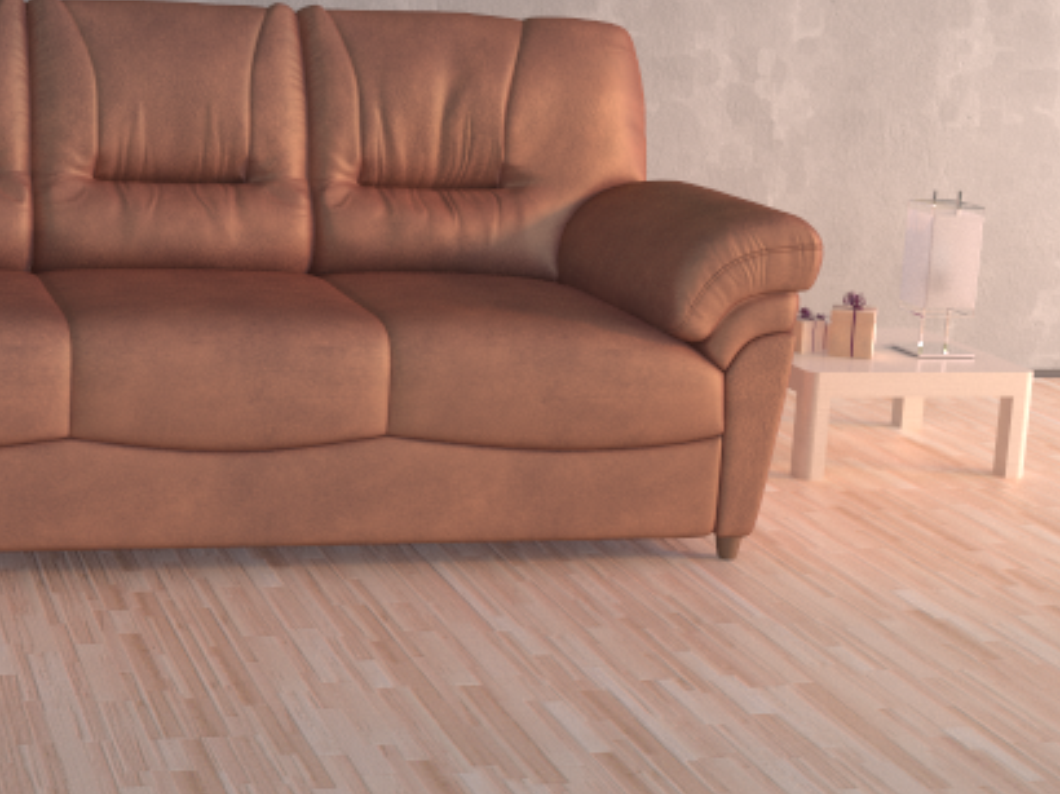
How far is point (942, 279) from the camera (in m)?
5.140
